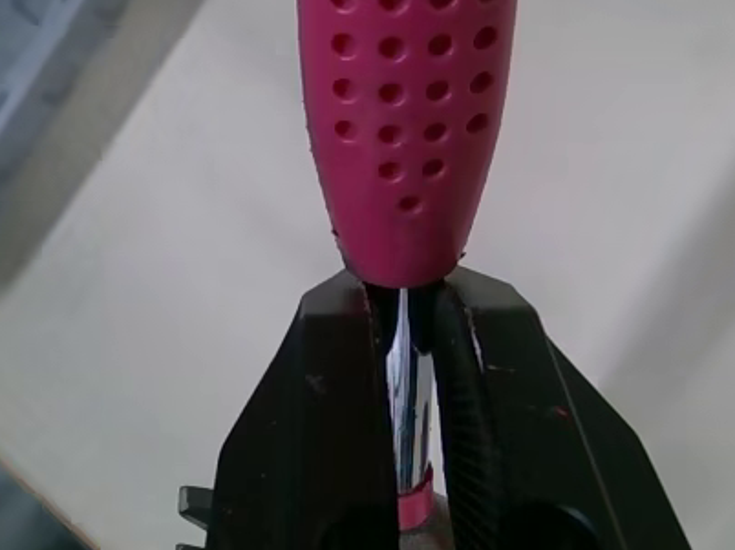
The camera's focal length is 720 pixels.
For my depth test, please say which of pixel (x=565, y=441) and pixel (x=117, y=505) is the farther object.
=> pixel (x=117, y=505)
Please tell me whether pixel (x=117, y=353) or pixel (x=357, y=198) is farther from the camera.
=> pixel (x=117, y=353)
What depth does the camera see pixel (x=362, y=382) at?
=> approximately 6.9 centimeters
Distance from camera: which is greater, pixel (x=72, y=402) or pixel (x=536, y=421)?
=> pixel (x=72, y=402)
